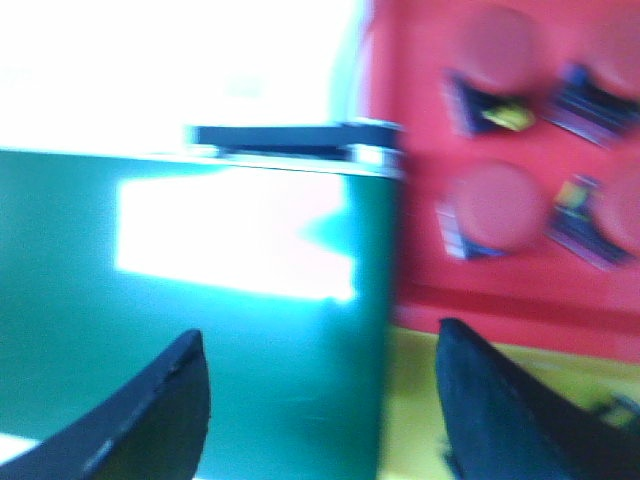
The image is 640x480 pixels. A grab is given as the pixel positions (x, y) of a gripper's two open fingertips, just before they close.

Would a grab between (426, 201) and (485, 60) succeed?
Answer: No

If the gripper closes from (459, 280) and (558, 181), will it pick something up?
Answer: Yes

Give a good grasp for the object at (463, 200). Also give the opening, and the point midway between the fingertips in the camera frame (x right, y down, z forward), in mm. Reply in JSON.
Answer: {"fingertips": [[447, 161], [527, 267]], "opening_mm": 64, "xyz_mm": [83, -8, 241]}

